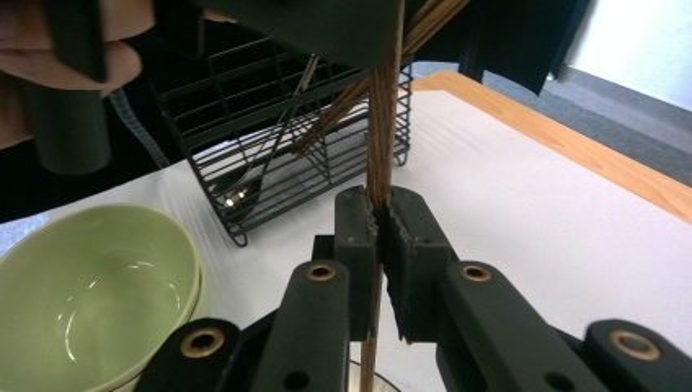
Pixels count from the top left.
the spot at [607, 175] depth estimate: 0.387 m
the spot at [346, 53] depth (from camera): 0.066 m
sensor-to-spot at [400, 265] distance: 0.083 m
